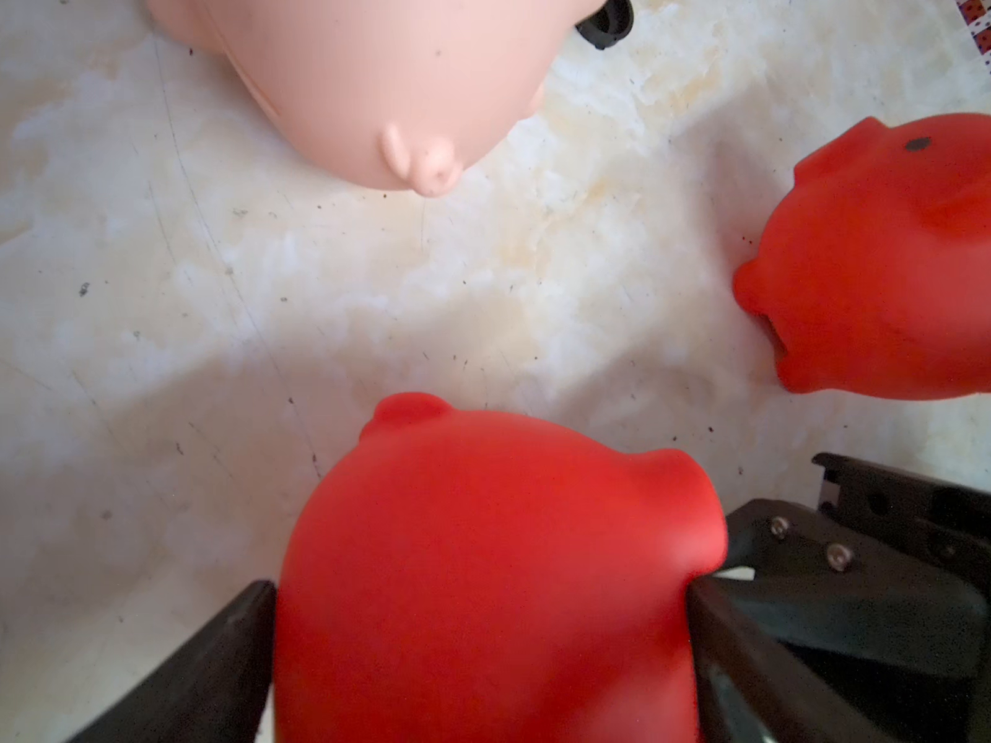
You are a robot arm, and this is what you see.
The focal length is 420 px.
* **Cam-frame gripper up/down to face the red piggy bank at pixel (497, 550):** Up.
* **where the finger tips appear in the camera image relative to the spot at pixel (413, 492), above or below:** Below.
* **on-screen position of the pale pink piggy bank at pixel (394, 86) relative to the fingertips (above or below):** Above.
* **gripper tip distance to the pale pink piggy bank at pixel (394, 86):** 115 mm.
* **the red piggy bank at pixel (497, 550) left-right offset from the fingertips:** Right 4 mm.
